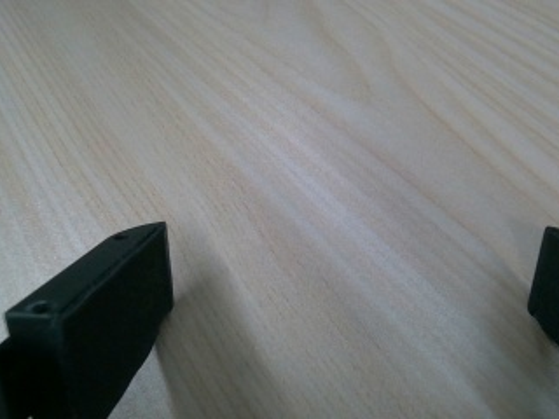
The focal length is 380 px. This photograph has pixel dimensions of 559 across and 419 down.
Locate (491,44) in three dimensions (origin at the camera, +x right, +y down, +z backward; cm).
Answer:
(7.8, -6.1, -13.3)

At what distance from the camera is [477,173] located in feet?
0.360

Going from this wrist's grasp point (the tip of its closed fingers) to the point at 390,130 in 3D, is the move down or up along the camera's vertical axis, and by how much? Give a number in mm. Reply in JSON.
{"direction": "up", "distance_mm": 34}

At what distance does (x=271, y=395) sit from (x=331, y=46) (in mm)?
117

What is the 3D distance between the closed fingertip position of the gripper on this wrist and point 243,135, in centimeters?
4.6

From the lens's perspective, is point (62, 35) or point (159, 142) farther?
point (62, 35)

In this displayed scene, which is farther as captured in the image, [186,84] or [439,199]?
[186,84]

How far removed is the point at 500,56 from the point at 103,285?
0.144 meters

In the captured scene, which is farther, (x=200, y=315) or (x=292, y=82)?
(x=292, y=82)

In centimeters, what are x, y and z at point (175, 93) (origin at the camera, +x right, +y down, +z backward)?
(-3.5, -4.0, -13.4)

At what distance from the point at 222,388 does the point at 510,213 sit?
9.0 centimetres

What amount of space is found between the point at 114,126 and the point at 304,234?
7.4 centimetres

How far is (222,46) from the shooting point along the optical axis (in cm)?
14.3

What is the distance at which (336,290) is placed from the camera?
98mm

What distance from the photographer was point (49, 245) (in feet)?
0.367

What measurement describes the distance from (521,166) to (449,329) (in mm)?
56

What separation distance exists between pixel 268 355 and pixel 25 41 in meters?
0.150

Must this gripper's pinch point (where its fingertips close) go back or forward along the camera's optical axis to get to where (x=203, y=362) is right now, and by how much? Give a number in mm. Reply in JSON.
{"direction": "back", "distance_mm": 18}

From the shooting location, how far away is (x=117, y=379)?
0.068 m

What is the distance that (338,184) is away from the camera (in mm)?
112

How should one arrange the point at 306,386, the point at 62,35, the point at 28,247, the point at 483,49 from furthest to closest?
the point at 62,35
the point at 483,49
the point at 28,247
the point at 306,386

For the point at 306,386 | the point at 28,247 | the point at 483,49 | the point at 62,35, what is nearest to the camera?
the point at 306,386

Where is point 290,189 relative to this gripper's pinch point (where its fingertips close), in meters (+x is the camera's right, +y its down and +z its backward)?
(-0.015, -0.015, -0.002)

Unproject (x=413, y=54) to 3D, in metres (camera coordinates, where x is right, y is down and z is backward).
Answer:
(0.049, -0.056, -0.134)

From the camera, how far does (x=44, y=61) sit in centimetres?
14.7

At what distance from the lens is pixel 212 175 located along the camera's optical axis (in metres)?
0.117

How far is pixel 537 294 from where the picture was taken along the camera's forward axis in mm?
80
